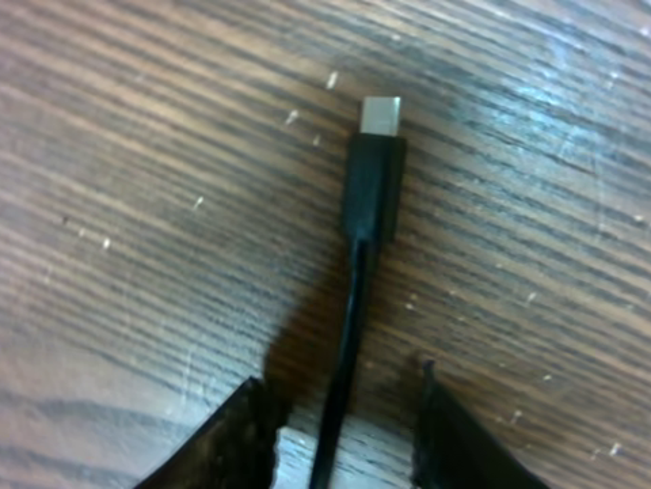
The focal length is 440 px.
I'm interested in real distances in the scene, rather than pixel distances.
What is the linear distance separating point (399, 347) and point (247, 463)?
39mm

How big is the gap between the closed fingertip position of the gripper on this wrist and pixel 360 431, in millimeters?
11

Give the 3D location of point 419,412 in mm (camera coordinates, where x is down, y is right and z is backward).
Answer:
(37, 21, -96)

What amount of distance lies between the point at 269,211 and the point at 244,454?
48 millimetres

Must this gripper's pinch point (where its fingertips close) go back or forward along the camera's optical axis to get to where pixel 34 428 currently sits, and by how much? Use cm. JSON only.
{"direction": "forward", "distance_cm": 2.1}

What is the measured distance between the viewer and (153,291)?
10.4cm

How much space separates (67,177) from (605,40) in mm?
116

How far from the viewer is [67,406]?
0.370 ft

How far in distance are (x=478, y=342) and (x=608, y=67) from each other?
61mm

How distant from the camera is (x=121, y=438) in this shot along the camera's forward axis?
11.2 cm

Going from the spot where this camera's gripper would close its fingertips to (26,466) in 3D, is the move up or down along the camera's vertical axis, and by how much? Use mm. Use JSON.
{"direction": "down", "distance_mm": 23}

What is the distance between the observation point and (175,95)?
9.5 centimetres

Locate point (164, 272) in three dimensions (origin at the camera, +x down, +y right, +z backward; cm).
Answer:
(0.6, -3.6, -10.2)

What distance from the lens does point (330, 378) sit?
0.10 meters

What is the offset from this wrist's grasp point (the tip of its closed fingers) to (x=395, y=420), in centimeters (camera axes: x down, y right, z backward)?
(0.5, 1.0, -0.4)

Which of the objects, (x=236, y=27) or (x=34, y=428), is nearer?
(x=236, y=27)

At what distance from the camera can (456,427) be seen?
0.230 ft

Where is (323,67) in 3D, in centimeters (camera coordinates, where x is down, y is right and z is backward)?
(-3.6, 0.0, -8.9)

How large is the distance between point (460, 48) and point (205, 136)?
55mm

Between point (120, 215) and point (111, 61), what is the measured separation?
0.03m

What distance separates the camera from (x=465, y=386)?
95 millimetres

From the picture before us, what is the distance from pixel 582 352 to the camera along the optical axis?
0.296 ft

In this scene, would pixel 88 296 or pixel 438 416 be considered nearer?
pixel 438 416

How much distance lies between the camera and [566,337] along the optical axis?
0.09 meters
